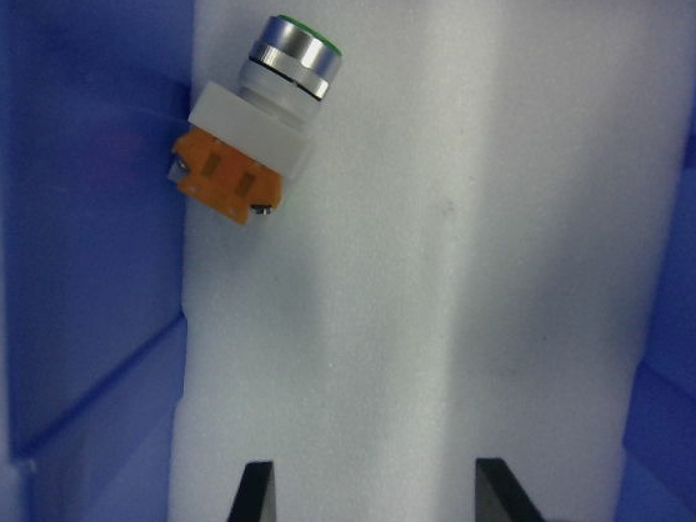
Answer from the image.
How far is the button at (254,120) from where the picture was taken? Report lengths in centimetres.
20.2 centimetres.

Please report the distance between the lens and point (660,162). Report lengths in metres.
0.224 metres.

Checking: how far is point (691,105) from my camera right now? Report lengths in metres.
0.221 metres.

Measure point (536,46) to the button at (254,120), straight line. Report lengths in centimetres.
10.8 centimetres.

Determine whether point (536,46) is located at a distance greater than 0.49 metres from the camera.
No.

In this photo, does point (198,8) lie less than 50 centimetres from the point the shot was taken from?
Yes.

